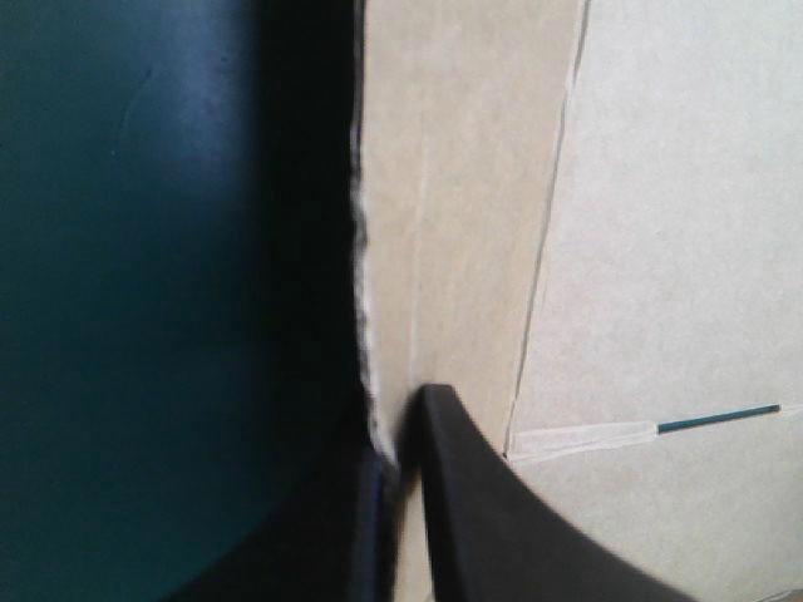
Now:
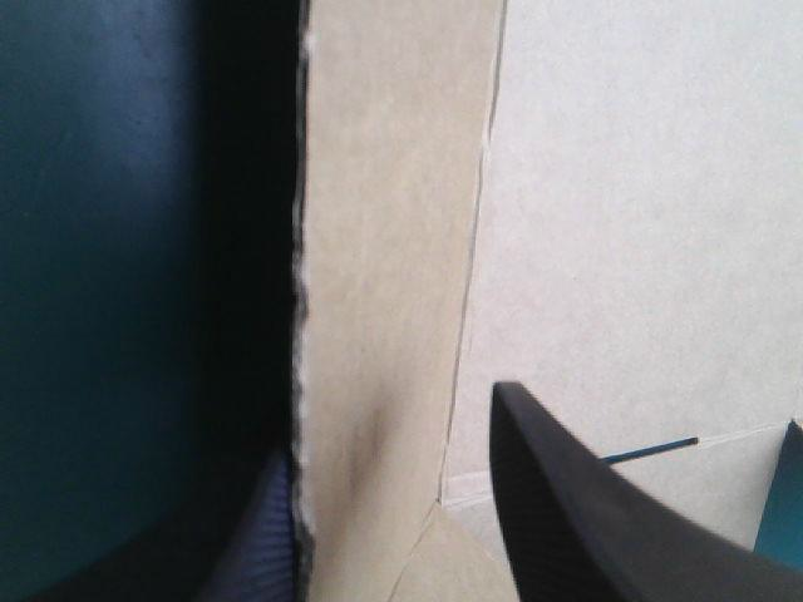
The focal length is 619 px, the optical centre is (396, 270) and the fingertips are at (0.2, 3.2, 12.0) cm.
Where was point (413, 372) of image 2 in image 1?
[477, 319]
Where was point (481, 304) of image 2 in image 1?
[556, 257]
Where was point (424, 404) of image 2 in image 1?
[489, 354]
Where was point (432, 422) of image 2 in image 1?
[498, 374]
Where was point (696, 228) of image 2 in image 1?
[793, 183]
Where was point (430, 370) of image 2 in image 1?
[497, 320]
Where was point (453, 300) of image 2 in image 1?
[525, 251]
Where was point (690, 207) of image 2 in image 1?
[787, 160]
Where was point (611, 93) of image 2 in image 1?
[709, 34]
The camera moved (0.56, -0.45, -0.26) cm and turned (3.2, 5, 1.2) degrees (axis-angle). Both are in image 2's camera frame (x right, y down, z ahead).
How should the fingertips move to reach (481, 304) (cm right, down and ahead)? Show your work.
Same point in image 1: (556, 257)
Lens distortion: small
With the camera's turn undone = (556, 257) rotated by (-3.2, -5, -1.2) degrees = (500, 289)
Parallax in x = 500 - 481 = 19 px
Pixels from centre = 500 - 396 = 104 px
Depth = (focal length * move right - pixels from centre * move ahead) / parallax = (619 * 0.56 - 104 * (-0.26)) / 19 = (346.64 - (-27.04)) / 19 = 373.68 / 19 = 19.7 cm
Right of the camera = (x - centre x) * depth / focal length = (481 - 396) * 19.7 / 619 = 2.7 cm
Down from the camera = (y - centre y) * depth / focal length = (304 - 270) * 19.7 / 619 = 1.1 cm
Offset = (right, down, depth) - fingertips = (2.7, 1.1, 19.7) - (0.2, 3.2, 12.0) = (2.5, -2.1, 7.7) cm
Between the fingers? no
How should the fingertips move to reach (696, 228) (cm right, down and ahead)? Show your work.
Same point in image 1: (793, 183)
Lens distortion: small, but the parallax is too slight for a reliable depth
Depth ~ 22.4 cm
Right of the camera = (x - centre x) * depth / focal length = (696 - 396) * 22.4 / 619 = 10.9 cm
Down from the camera = (y - centre y) * depth / focal length = (228 - 270) * 22.4 / 619 = -1.5 cm
Offset = (right, down, depth) - fingertips = (10.9, -1.5, 22.4) - (0.2, 3.2, 12.0) = (10.7, -4.7, 10.4) cm
Between the fingers? no
